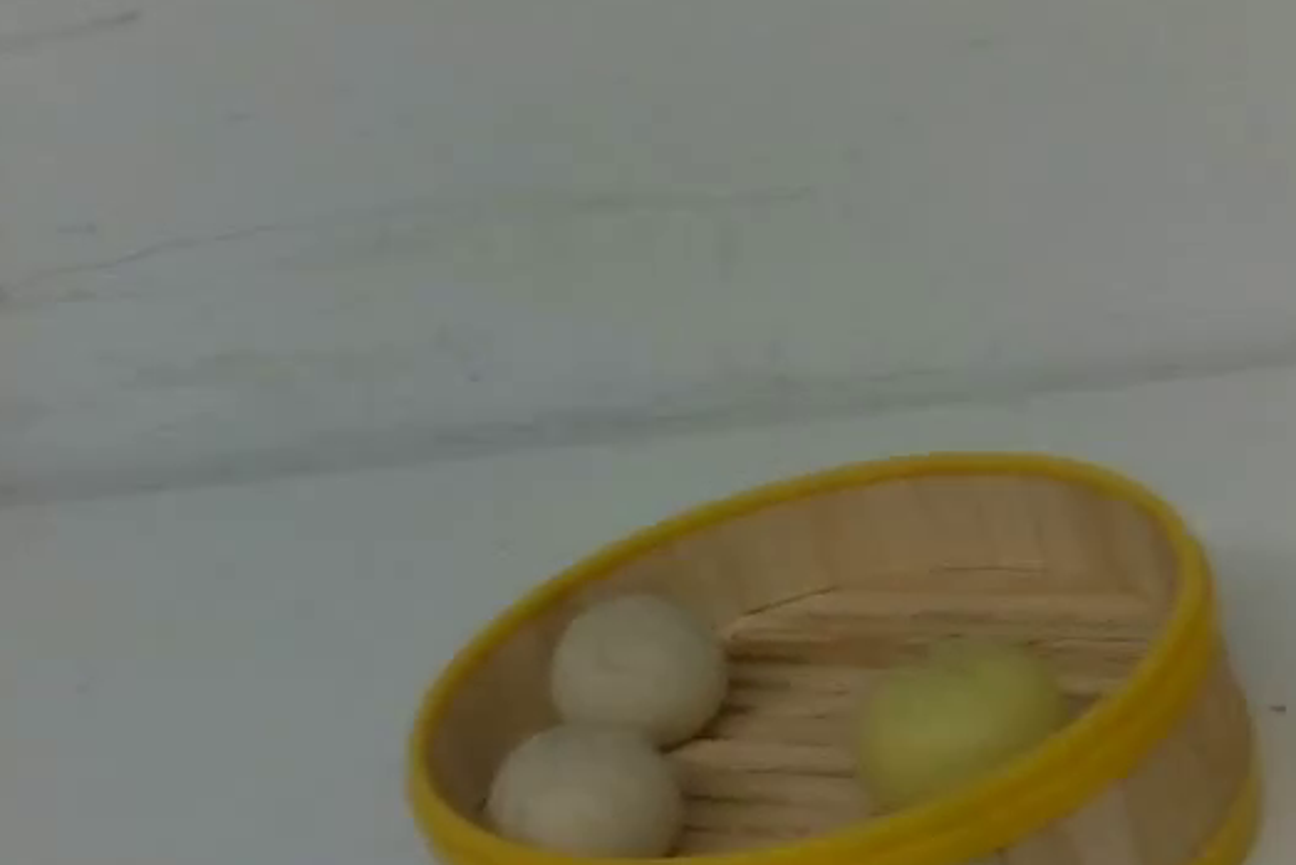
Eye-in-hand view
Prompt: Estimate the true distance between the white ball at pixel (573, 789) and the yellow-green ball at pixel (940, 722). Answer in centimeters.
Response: 9.5 centimetres.

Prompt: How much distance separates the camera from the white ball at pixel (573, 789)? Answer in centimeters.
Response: 57.2 centimetres.

